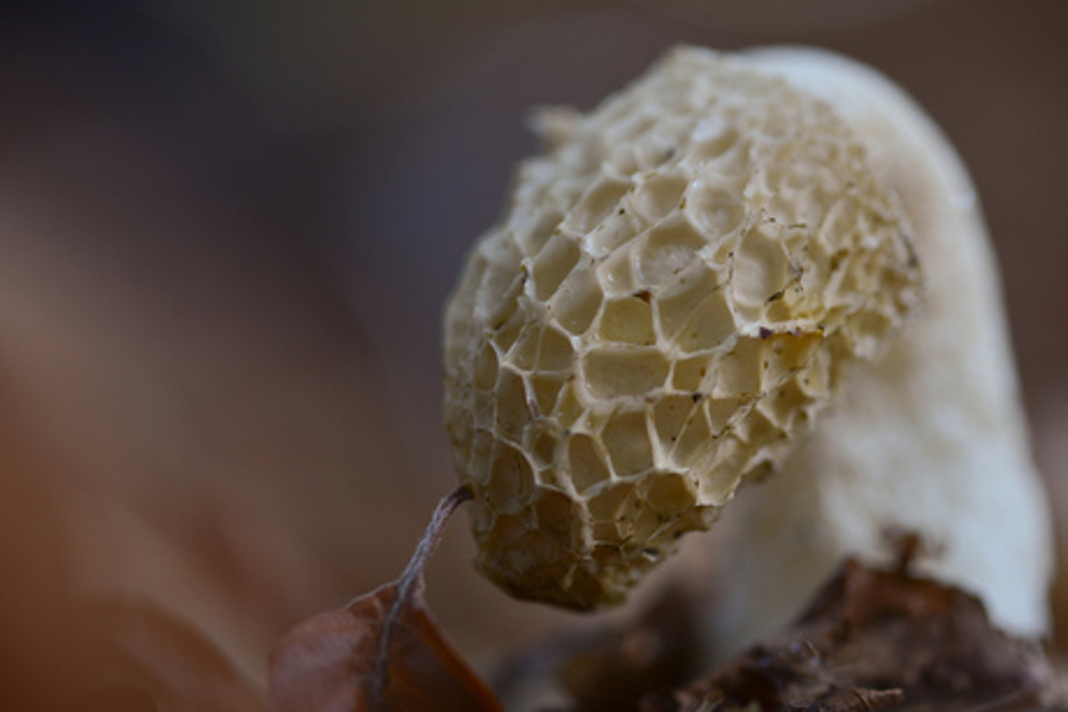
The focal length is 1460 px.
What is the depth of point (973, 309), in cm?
16.0
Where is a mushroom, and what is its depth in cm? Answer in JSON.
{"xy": [741, 349], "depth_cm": 11.1}
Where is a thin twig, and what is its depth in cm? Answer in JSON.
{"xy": [414, 580], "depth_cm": 10.6}
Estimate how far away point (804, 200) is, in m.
0.117
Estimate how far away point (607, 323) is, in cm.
11.0
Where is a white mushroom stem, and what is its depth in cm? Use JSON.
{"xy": [904, 407], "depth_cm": 15.8}
